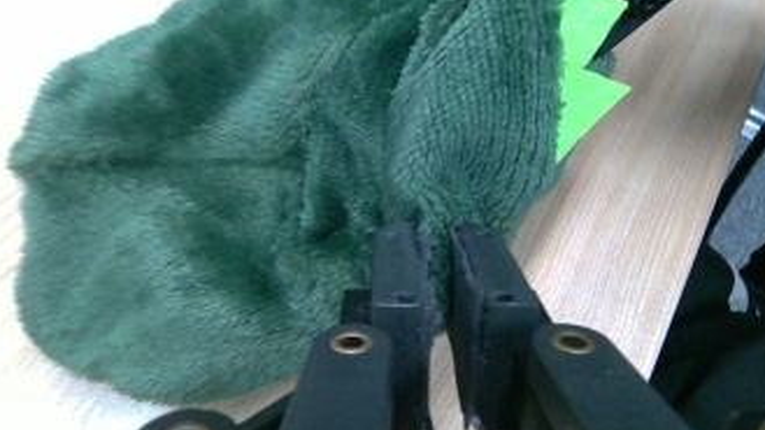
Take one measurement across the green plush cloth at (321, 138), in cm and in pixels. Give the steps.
Actual size: about 14.0 cm
Endpoints: (21, 307), (558, 6)
Apparent size = sqrt((558 - 21)^2 + (307 - 6)^2) = 616 px
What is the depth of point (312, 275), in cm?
13.3
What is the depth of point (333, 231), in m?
0.140
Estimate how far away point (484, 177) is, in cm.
10.0
